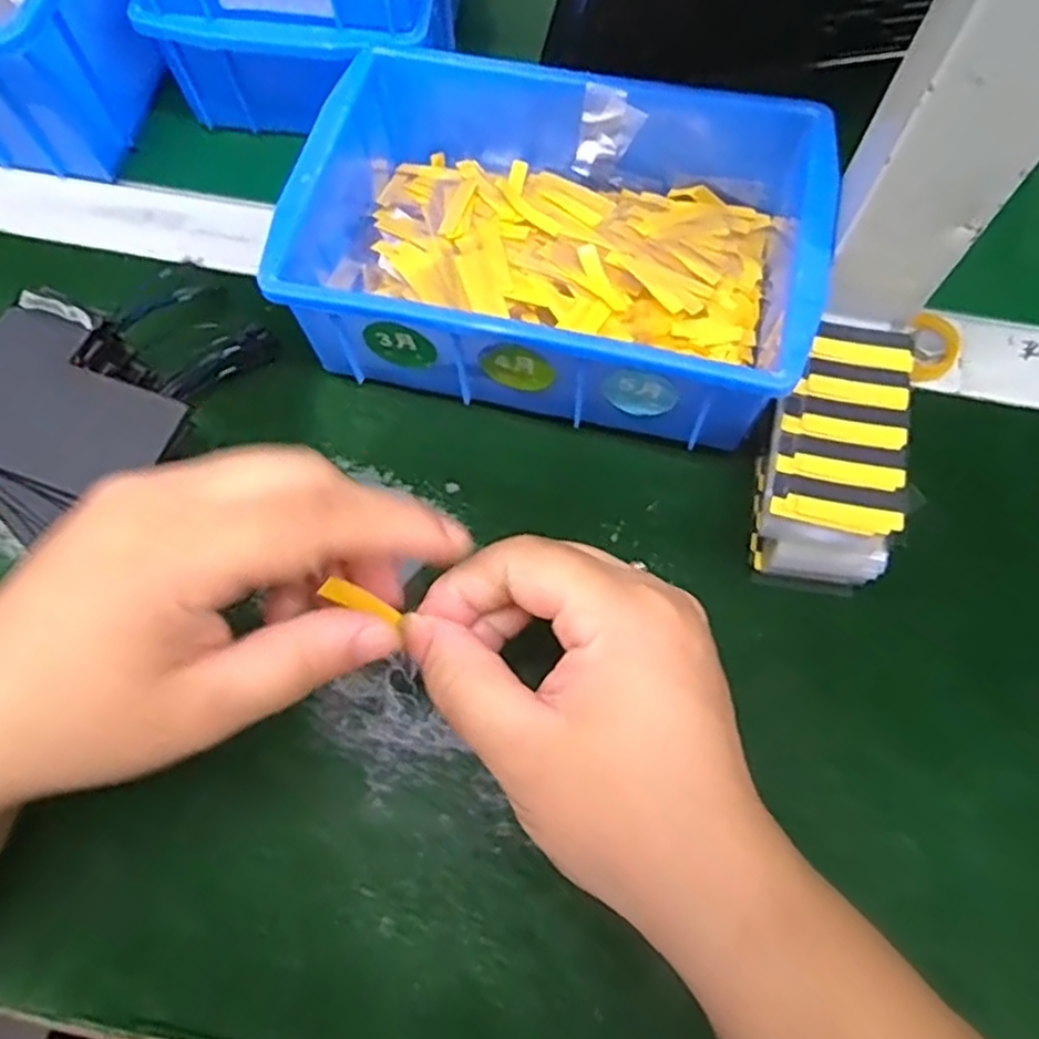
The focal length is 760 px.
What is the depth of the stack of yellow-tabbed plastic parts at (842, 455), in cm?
29.3
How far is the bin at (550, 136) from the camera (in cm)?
31.6
